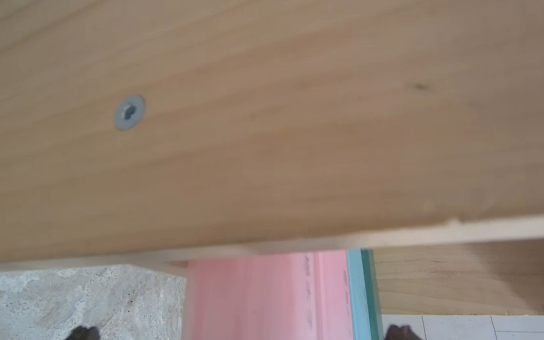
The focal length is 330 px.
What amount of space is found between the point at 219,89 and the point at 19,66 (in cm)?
9.9

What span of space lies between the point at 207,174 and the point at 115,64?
0.181 ft

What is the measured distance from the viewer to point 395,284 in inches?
15.92

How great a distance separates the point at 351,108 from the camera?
6.6 centimetres

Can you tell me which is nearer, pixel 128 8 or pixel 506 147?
pixel 506 147

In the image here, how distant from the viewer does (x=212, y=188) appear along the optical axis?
0.071 m

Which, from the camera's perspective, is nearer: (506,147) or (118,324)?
(506,147)

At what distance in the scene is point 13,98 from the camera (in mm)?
116

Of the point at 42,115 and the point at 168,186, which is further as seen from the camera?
the point at 42,115

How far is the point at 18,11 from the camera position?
14.2cm

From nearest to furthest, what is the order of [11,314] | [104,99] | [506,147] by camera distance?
[506,147], [104,99], [11,314]

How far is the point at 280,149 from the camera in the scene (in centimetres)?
6.9

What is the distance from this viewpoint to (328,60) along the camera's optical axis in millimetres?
73

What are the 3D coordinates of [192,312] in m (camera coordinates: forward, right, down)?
(0.091, -0.022, 0.036)

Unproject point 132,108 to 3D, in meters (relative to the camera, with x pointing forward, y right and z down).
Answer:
(0.090, -0.040, -0.017)

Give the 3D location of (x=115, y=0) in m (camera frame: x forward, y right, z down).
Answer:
(0.114, -0.058, -0.058)

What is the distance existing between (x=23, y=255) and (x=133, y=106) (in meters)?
0.047

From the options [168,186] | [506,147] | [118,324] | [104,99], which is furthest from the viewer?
[118,324]

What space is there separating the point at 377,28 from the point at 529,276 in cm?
39.8

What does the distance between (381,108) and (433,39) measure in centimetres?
1.7

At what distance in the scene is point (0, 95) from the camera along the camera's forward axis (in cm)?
12.0

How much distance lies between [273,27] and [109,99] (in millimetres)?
53

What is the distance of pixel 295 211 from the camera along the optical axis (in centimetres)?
6.3
